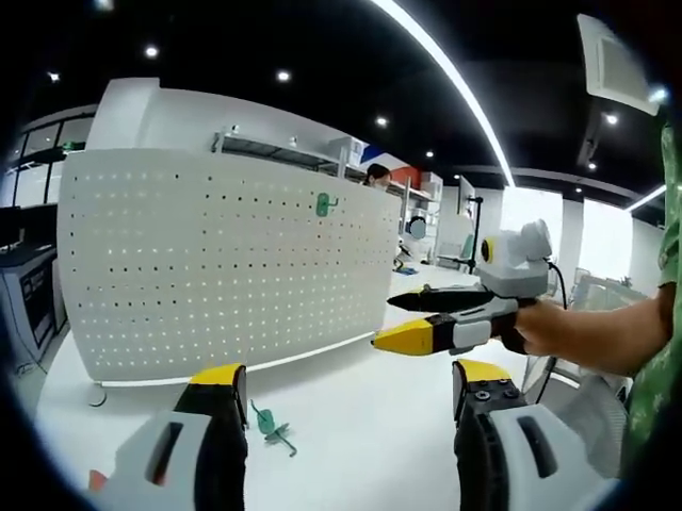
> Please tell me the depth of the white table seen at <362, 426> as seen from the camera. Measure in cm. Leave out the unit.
27.2
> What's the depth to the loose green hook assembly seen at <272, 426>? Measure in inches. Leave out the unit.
9.5
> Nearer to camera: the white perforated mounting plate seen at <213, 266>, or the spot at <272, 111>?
white perforated mounting plate seen at <213, 266>
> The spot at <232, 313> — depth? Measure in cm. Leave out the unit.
32.9
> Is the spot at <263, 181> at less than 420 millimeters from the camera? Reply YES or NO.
YES.
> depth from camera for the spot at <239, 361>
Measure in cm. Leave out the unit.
34.7
